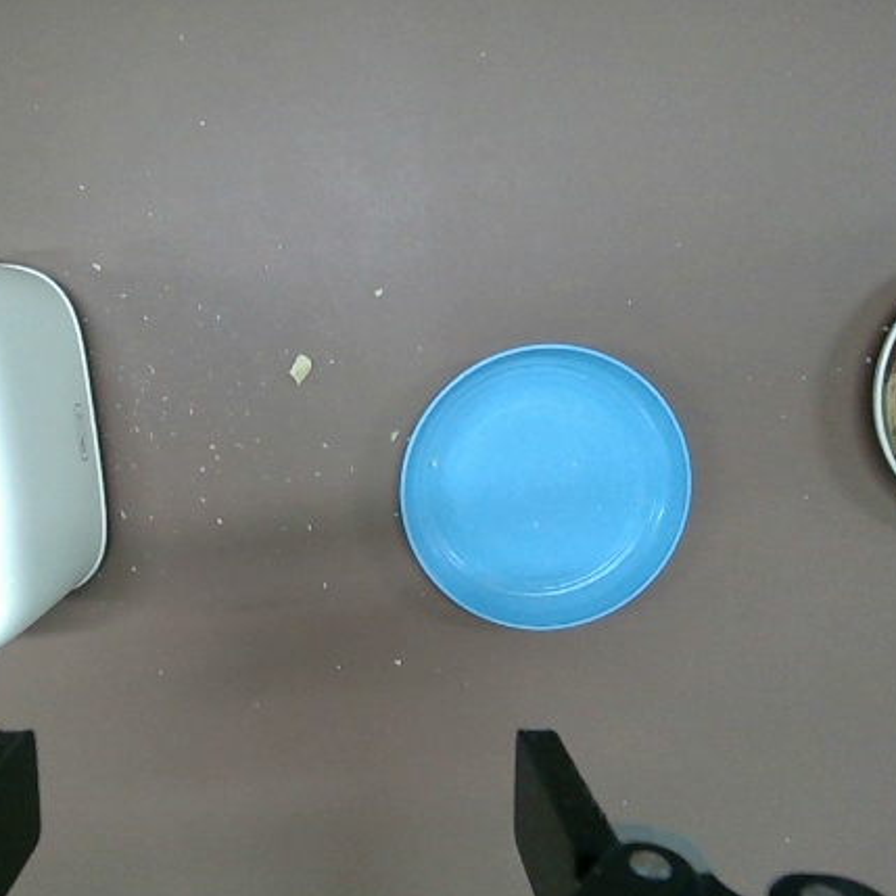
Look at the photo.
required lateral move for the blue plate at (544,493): Right.
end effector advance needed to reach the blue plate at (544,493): 40.5 cm.
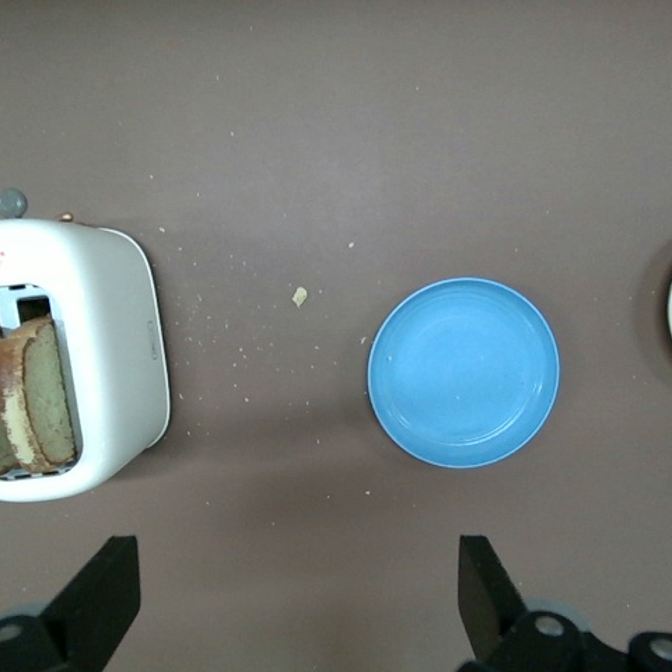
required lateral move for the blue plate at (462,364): Right.
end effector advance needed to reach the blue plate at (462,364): 41.2 cm.
